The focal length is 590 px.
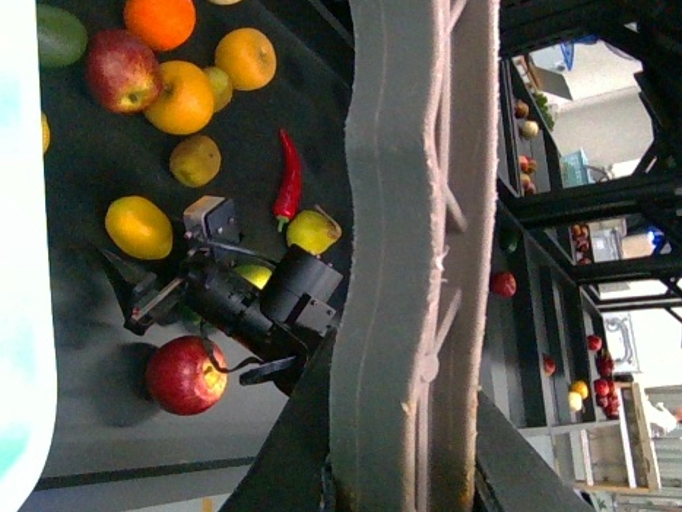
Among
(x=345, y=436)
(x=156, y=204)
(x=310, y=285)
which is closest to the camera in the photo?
(x=345, y=436)

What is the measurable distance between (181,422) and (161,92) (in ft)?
1.167

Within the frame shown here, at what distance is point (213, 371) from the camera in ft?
1.941

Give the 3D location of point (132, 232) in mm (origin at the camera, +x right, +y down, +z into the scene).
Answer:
(-207, -23, 570)

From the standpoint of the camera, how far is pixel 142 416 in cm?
58.8

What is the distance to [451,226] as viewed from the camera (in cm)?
7.1

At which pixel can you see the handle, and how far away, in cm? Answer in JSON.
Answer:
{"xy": [421, 237], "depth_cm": 6.5}

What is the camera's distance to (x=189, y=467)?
0.606 meters

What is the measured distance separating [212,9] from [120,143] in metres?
0.284

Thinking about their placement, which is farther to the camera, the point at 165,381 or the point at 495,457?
the point at 165,381

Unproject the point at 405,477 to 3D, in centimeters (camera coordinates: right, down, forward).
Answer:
(0.7, 2.3, 6.3)

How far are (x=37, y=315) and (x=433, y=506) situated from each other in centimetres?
20.4

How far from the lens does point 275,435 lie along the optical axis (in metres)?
0.073

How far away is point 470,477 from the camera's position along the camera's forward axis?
0.230ft

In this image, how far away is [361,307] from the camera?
0.219 ft

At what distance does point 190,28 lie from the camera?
2.151 ft

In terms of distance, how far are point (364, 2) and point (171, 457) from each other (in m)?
0.622

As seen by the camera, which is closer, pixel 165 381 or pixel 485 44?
pixel 485 44
